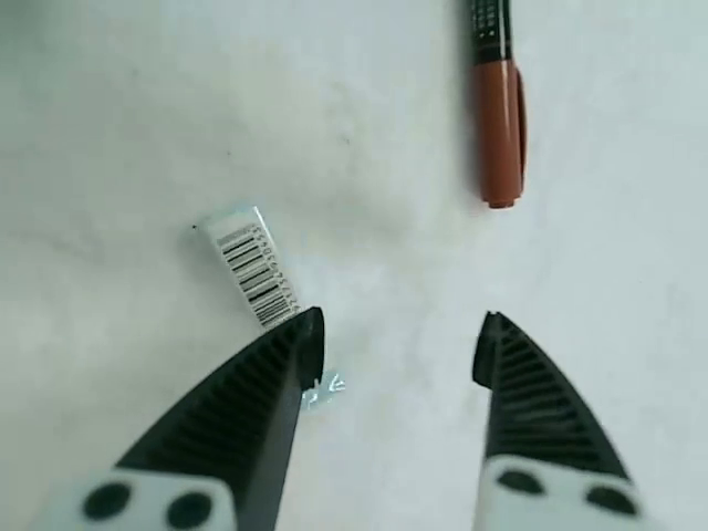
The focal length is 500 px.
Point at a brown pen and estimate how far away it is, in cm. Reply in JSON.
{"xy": [498, 133], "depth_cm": 16.4}
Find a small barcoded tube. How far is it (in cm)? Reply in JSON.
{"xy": [256, 278], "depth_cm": 15.7}
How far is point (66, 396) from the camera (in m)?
0.151
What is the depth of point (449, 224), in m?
0.172
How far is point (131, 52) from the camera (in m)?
0.141
